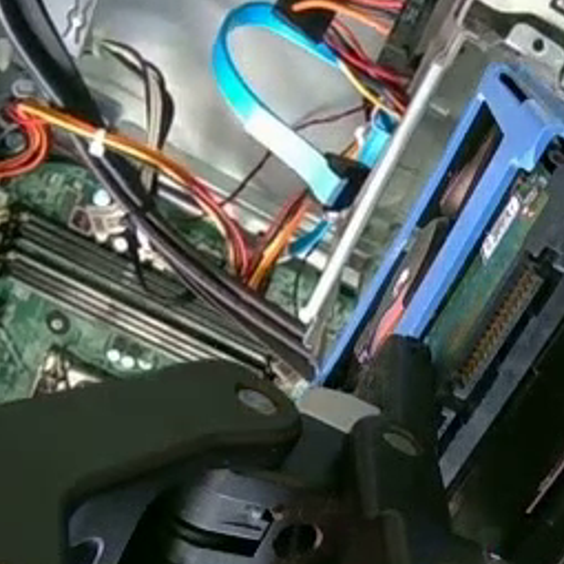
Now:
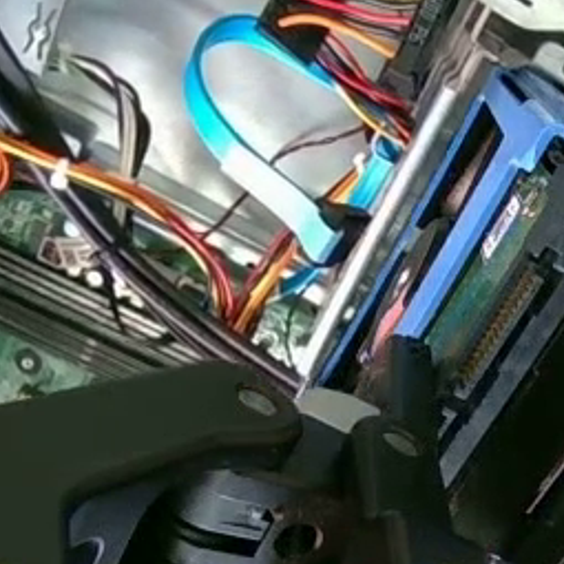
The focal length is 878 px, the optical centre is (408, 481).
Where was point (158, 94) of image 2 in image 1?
[179, 76]
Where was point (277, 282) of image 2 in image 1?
[286, 243]
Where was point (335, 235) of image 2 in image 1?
[341, 181]
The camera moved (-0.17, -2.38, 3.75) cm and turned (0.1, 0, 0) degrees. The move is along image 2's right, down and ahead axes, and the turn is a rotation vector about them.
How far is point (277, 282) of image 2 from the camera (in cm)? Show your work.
Same point in image 1: (286, 243)
Lens distortion: small
With the camera's turn undone = (286, 243) rotated by (-0.1, 0, 0) degrees = (286, 245)
Parallax in y = 245 - 282 = -37 px
Pixels from centre = 245 - 481 = -236 px
Depth = (focal length * move down - pixels from centre * move ahead) / parallax = (878 * (-2.38) - (-236) * 3.75) / (-37) = (-2089.64 - (-885)) / (-37) = -1204.64 / (-37) = 32.6 cm
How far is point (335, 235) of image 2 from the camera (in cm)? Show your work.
Same point in image 1: (341, 181)
Lens distortion: small
With the camera's turn undone = (341, 181) rotated by (-0.1, 0, 0) degrees = (341, 183)
Parallax in y = 183 - 235 = -52 px
Pixels from centre = 183 - 481 = -298 px
Depth = (focal length * move down - pixels from centre * move ahead) / parallax = (878 * (-2.38) - (-298) * 3.75) / (-52) = (-2089.64 - (-1117.5)) / (-52) = -972.14 / (-52) = 18.7 cm
